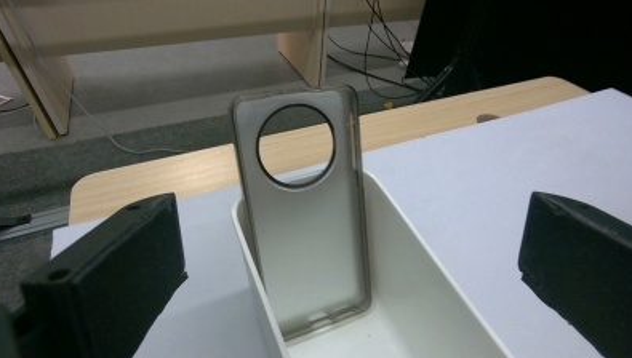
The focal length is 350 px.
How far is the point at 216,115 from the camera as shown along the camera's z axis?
1656mm

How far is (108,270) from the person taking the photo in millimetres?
62

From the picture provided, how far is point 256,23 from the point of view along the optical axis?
1.527 m

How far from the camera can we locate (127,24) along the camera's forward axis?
134.1 cm

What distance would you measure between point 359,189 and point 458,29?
143.7 cm

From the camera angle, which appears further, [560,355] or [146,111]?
[146,111]

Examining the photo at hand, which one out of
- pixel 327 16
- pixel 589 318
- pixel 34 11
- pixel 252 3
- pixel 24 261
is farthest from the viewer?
pixel 327 16

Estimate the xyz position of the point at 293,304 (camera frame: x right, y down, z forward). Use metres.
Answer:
(-0.015, 0.087, 0.241)

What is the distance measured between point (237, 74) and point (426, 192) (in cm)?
180.6

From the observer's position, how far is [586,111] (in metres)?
0.508

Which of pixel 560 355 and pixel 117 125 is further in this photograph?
pixel 117 125

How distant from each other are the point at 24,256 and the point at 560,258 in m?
1.367

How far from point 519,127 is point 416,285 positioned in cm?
36.9

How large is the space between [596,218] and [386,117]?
0.450 meters

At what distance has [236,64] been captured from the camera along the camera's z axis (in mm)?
2060

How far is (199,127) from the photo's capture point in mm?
1586

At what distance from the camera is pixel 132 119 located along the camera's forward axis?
5.266 feet

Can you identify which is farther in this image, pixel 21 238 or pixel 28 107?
pixel 28 107

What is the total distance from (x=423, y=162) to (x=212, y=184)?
9.55 inches

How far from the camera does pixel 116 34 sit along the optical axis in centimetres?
135.0

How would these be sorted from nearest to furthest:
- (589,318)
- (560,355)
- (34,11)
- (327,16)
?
(589,318) < (560,355) < (34,11) < (327,16)

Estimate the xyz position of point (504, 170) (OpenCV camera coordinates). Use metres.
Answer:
(0.221, -0.010, 0.399)

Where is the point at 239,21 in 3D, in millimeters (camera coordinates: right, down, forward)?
(-328, -676, 1491)
